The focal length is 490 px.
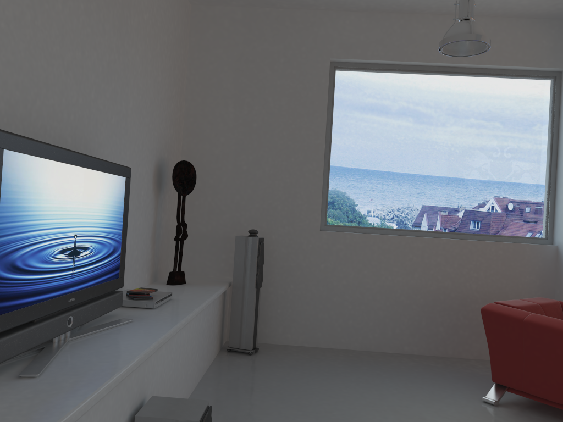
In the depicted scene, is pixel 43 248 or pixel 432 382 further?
pixel 432 382

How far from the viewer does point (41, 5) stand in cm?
238

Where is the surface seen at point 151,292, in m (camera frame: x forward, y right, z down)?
(3.41, -0.91, 0.57)

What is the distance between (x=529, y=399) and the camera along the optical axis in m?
3.84

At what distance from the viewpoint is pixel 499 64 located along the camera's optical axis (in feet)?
16.4

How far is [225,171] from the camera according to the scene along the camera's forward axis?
5110 mm

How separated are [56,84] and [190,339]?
6.06 ft

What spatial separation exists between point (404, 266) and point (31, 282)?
3.78 metres

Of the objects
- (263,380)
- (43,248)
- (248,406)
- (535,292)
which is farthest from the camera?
(535,292)

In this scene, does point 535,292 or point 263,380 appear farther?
point 535,292

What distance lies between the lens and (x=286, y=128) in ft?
16.7

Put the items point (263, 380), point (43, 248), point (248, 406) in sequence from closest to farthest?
1. point (43, 248)
2. point (248, 406)
3. point (263, 380)

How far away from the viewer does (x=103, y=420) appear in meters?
1.94

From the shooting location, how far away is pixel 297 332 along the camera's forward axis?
16.5ft

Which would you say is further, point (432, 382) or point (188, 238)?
point (188, 238)

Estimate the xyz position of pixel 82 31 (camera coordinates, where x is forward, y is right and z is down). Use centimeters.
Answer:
(282, -115, -104)

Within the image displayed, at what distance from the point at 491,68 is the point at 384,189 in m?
1.67

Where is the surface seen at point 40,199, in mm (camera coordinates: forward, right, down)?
(2035, -1006, -47)

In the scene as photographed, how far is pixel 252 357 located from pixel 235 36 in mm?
3262

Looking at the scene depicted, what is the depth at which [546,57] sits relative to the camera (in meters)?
4.96

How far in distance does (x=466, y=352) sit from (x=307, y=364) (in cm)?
173

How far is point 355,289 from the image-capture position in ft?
16.5

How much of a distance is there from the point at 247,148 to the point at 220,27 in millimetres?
1311
